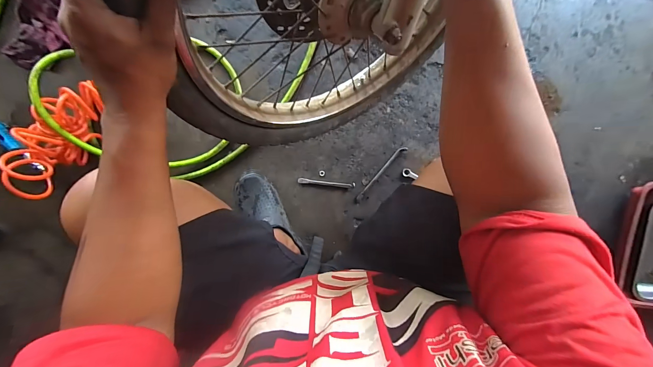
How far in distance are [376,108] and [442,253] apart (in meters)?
0.449

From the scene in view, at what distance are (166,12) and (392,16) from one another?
0.745 ft

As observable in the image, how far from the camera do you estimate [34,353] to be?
0.732 feet

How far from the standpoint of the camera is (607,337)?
180 mm

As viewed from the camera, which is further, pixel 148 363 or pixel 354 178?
pixel 354 178

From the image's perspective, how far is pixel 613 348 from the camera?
17.6 cm

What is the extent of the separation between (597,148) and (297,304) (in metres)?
0.874

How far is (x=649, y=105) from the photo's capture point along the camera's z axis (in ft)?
2.423

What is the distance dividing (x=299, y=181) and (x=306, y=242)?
6.10 inches

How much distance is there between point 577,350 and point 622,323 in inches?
1.89

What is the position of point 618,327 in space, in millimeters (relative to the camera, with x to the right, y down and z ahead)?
(189, 94, 189)

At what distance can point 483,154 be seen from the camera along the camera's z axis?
10.30 inches

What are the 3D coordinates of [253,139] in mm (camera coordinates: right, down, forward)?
(-117, -70, 467)

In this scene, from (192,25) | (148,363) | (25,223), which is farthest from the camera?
(25,223)

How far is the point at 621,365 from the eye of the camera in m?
0.167

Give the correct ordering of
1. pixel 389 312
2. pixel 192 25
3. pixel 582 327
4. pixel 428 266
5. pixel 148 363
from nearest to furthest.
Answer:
pixel 582 327 < pixel 148 363 < pixel 389 312 < pixel 428 266 < pixel 192 25

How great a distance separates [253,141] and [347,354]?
0.340 meters

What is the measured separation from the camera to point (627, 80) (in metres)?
0.734

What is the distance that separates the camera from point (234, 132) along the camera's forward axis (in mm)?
425

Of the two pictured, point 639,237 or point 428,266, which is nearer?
point 428,266

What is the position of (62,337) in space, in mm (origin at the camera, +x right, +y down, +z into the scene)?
(-212, 124, 233)

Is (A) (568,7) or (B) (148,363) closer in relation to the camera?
(B) (148,363)

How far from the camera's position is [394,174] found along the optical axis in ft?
2.409
